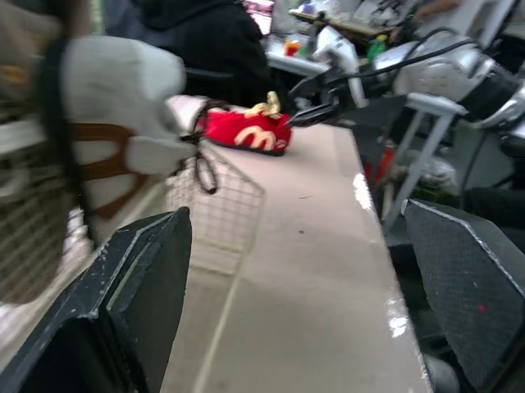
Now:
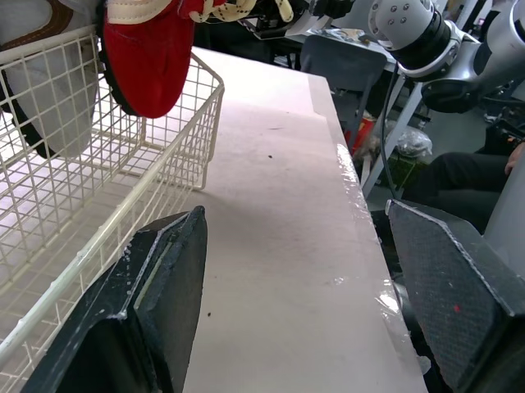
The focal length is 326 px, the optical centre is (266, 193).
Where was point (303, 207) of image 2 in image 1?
[335, 290]
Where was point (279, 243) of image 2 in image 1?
[314, 333]
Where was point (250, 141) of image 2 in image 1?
[281, 213]
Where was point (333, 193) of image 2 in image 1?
[362, 271]
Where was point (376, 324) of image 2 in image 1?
out of view
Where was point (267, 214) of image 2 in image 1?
[302, 299]
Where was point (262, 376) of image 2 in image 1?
out of view
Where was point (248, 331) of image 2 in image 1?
out of view
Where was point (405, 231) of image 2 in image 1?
on the gripper
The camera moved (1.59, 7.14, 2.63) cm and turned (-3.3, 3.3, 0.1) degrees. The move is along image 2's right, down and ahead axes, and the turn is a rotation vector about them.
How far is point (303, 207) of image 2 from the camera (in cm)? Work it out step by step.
Same point in image 1: (335, 290)
Lens distortion: small
Without the rotation = (335, 290) rotated by (3.3, -3.3, -0.1) degrees = (315, 269)
Shift in y = 269 - 207 = 62 px
Pixels from centre = 269 - 193 = 76 px
Depth = (focal length · move down - pixels from centre · move ahead) / shift = (326 · 7.14 - 76 · 2.63) / 62 = (2327.64 - 199.88) / 62 = 2127.76 / 62 = 34.3 cm
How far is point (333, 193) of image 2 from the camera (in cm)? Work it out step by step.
Same point in image 1: (362, 271)
Lens distortion: small
Without the rotation = (362, 271) rotated by (3.3, -3.3, -0.1) degrees = (341, 250)
Shift in y = 250 - 193 = 57 px
Pixels from centre = 250 - 193 = 57 px
Depth = (focal length · move down - pixels from centre · move ahead) / shift = (326 · 7.14 - 57 · 2.63) / 57 = (2327.64 - 149.91) / 57 = 2177.73 / 57 = 38.2 cm
